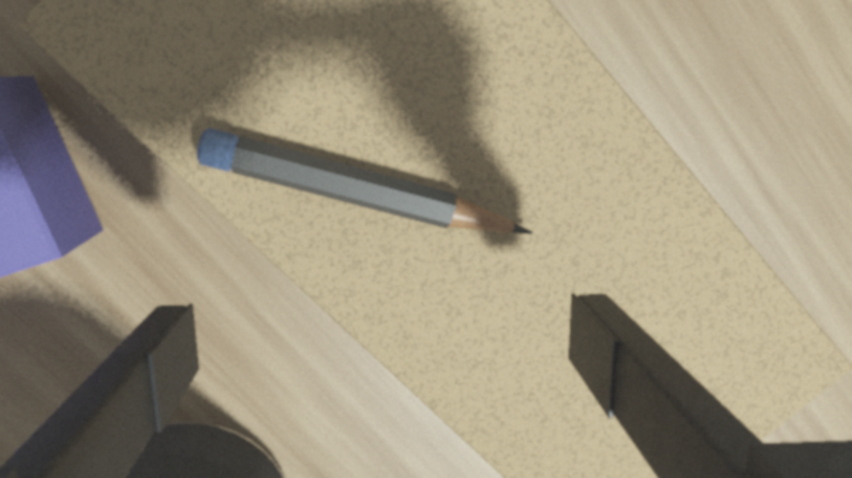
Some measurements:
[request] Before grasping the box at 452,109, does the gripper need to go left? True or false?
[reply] False
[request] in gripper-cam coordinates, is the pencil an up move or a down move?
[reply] Up
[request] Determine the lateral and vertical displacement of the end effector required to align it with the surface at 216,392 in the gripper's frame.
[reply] Left: 2.2 inches, down: 1.8 inches
